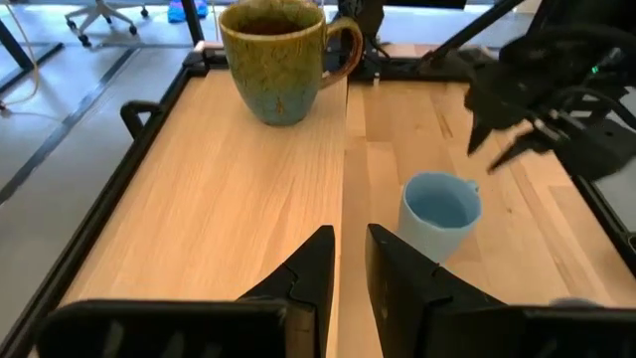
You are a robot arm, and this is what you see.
[request] how far away is the spot at (x=460, y=180) from the camera in this shot
Measure in centimetres. Reply in plain English.
[reply] Estimated at 38.5 cm.
[request] how far away is the spot at (x=412, y=283) from the camera in this shot
Measure in centimetres. Reply in plain English.
[reply] Estimated at 6.5 cm.
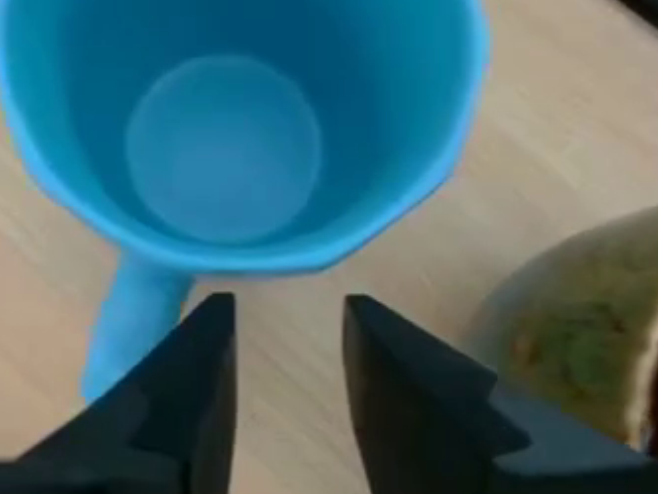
[request] how far away is the spot at (x=56, y=316) from the camera in this shot
Measure in centimetres. Reply in plain English.
[reply] Estimated at 32.5 cm.
[request] how far away is the spot at (x=555, y=155) from the camera in this shot
Measure in centimetres. Reply in plain English.
[reply] Estimated at 38.1 cm.
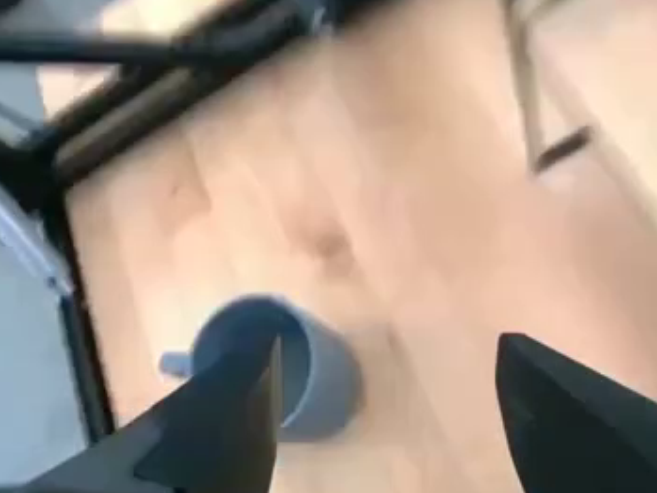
[request] how far away is the spot at (x=189, y=175) from the camera in this shot
Measure in centimetres. Reply in plain English.
[reply] Estimated at 55.7 cm.
[request] how far away is the spot at (x=543, y=394) from the camera in this shot
Measure in centimetres. Reply in plain English.
[reply] Estimated at 8.7 cm.
